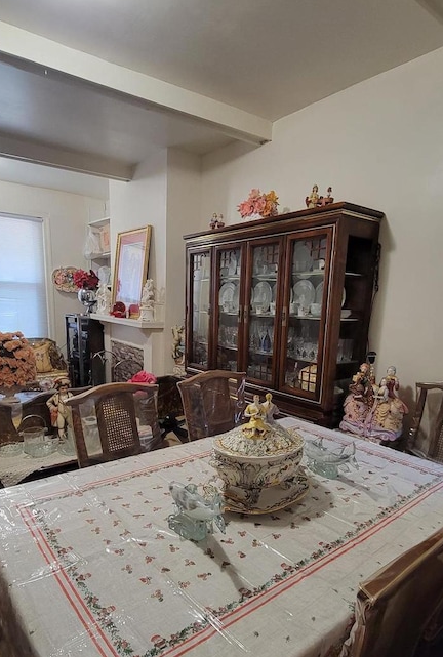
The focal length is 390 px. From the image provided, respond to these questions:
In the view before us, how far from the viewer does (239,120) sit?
119 inches

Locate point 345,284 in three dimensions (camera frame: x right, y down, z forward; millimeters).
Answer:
(734, -236, 2324)

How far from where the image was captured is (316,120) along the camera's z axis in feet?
9.23

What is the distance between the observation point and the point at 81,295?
213 inches

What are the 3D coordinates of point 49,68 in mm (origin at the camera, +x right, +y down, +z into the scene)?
(-905, -1351, 2410)

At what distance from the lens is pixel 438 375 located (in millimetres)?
2059

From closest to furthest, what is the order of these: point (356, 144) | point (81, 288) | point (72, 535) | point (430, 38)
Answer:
point (72, 535), point (430, 38), point (356, 144), point (81, 288)

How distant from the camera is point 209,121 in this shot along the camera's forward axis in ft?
9.49

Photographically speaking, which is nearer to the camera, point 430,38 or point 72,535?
point 72,535

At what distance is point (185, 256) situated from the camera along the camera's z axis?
373cm

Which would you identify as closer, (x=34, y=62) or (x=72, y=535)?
(x=72, y=535)

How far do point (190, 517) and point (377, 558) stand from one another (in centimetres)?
49

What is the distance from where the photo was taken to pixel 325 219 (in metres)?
2.22

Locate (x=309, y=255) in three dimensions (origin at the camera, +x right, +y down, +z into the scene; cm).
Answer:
(53, -40, 238)

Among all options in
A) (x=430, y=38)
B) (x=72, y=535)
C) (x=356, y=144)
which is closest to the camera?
(x=72, y=535)

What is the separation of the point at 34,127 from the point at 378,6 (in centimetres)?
277

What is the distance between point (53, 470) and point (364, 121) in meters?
2.68

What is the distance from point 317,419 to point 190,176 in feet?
8.61

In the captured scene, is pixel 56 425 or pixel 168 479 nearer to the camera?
pixel 168 479

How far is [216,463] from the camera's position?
1.13 metres

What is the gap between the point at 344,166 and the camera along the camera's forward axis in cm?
260

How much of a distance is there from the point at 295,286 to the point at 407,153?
92 cm

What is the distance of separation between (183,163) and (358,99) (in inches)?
67.1
